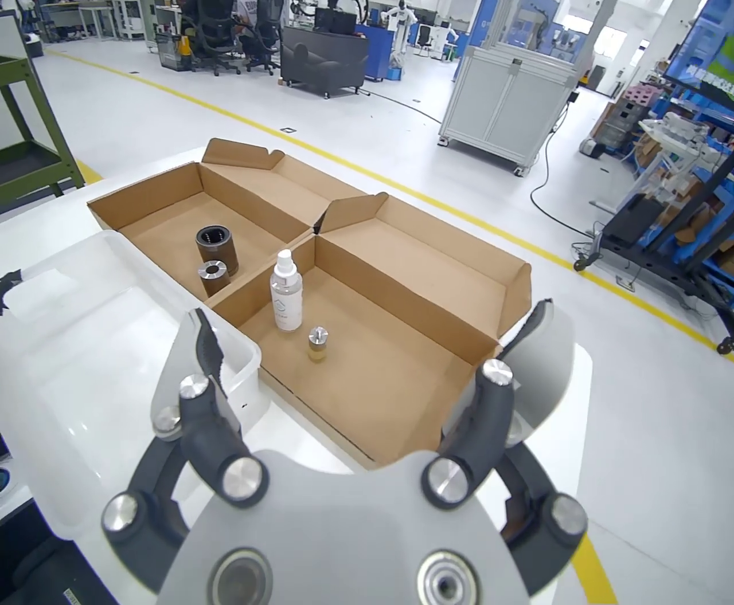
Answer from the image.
> What depth would a depth sensor at the camera report for the surface at (249, 36) (mm)?
3651mm
> distance from camera to the surface at (434, 119) (mm)?
3228mm
> The surface at (213, 309) is how far from the surface at (528, 296) (mm)?
422mm
> What's the distance between the surface at (461, 30) and the surface at (434, 119) (mm)?
3632mm
> what is distance of the surface at (461, 30) to the camera
Report lengths in mm.
4979mm
> Need depth of the surface at (213, 309) from the camera. Report lengths in mm.
337mm
